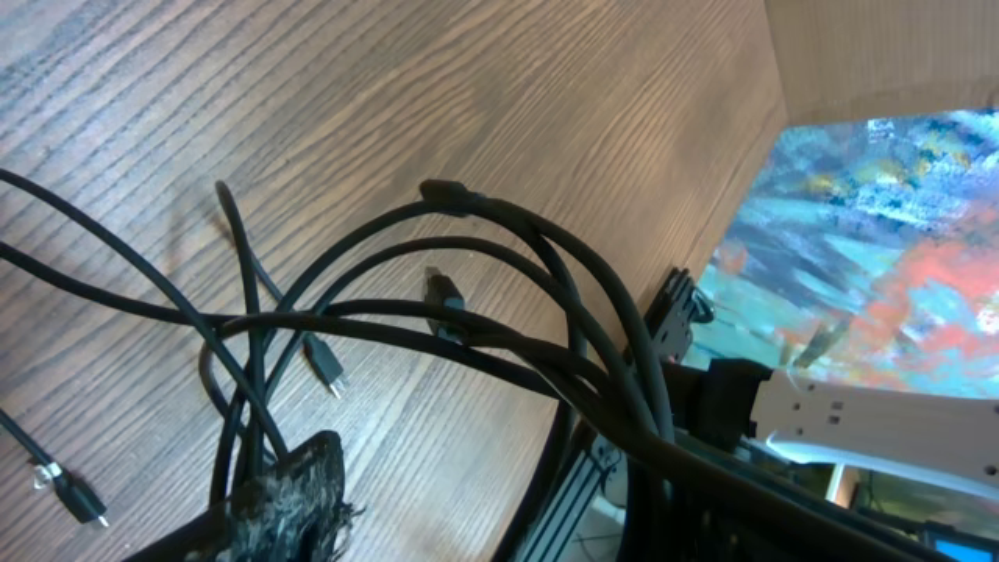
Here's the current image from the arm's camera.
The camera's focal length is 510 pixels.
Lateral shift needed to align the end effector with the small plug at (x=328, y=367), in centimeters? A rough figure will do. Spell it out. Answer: Eleven centimetres left
